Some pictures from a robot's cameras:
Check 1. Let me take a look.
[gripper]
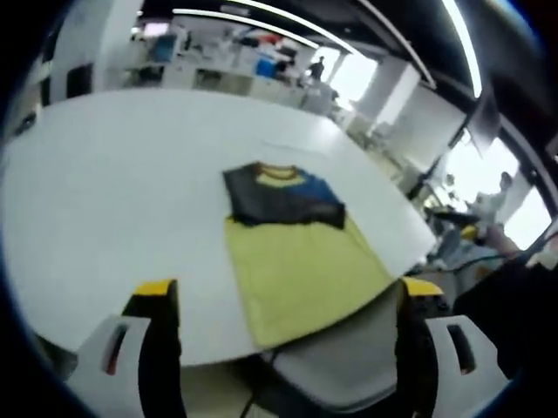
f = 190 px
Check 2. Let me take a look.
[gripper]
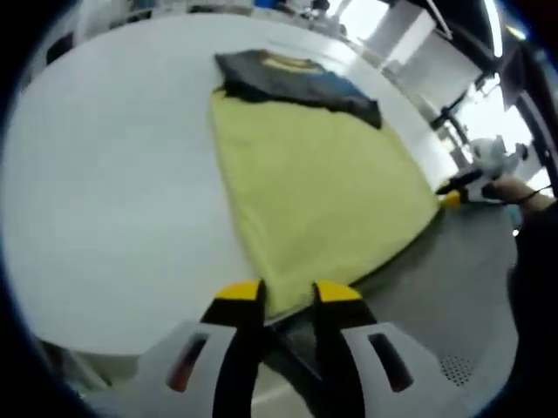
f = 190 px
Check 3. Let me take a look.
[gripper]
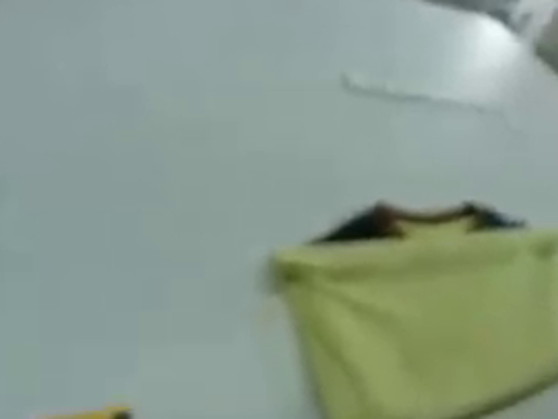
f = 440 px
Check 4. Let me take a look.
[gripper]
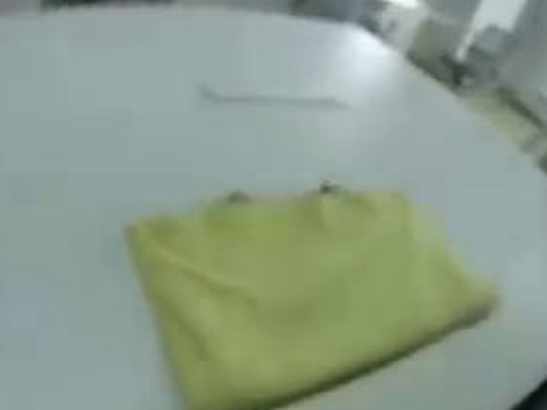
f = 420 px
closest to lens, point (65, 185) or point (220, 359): Point (220, 359)
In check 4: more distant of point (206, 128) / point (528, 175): Point (528, 175)
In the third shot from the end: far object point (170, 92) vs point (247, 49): Point (247, 49)
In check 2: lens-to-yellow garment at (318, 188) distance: 0.2 metres
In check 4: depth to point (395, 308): 0.4 metres
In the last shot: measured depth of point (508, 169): 0.8 metres
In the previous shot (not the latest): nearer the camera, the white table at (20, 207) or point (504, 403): Point (504, 403)
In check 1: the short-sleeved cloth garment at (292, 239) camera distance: 0.4 metres
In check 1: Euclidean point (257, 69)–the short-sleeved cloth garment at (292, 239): 2.6 metres
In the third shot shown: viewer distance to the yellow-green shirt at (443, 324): 0.4 metres
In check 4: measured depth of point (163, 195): 0.4 metres
